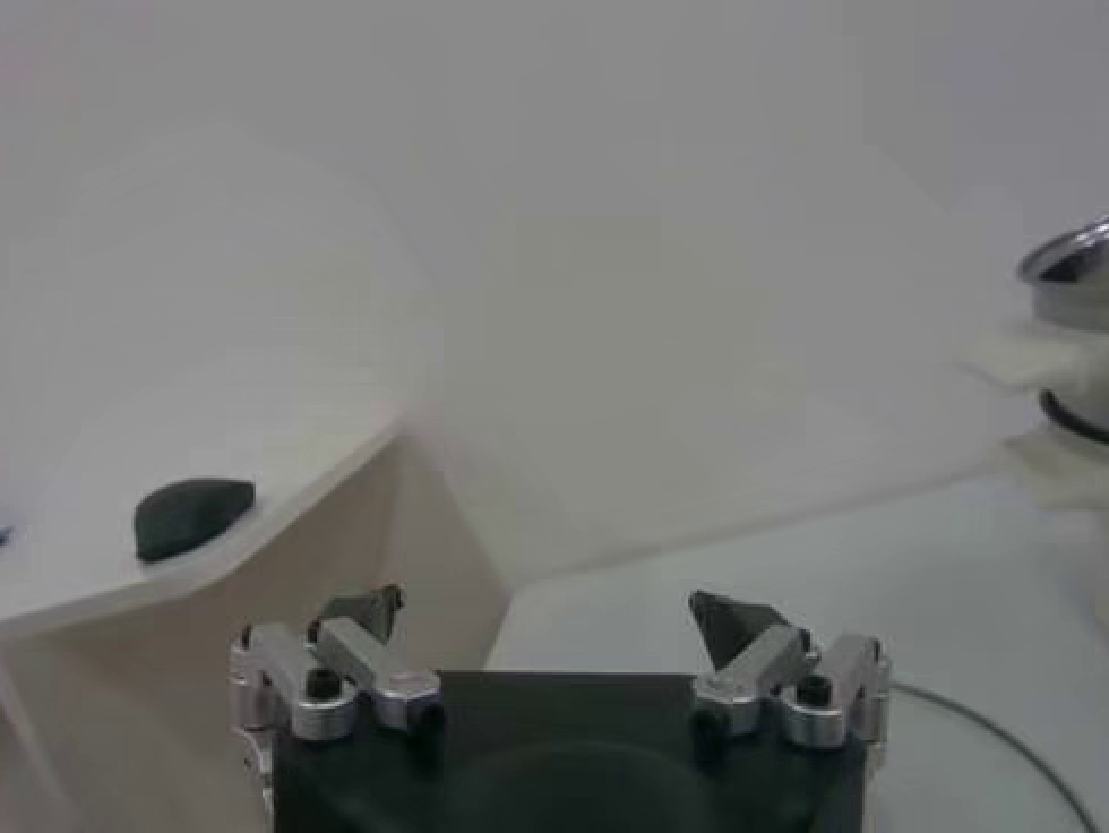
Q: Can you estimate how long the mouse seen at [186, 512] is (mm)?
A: 88 mm
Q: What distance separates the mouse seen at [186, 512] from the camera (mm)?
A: 487 mm
